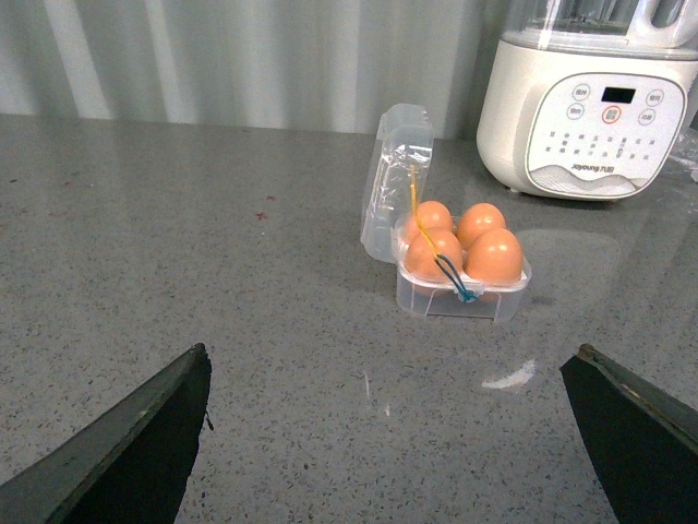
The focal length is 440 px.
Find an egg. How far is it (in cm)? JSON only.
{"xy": [495, 253], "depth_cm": 31.2}
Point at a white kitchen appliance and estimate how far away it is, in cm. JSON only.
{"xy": [590, 100], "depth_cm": 44.4}
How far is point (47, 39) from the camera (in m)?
0.70
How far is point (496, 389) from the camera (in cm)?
27.2
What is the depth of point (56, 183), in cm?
51.1
